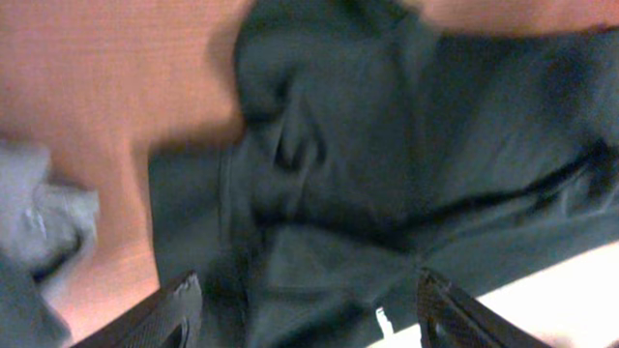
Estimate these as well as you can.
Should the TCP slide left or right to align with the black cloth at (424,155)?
right
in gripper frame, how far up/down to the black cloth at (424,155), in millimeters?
down by 57 mm
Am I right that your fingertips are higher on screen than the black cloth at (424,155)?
no
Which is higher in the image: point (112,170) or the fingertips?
point (112,170)
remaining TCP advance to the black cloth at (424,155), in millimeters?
240 mm
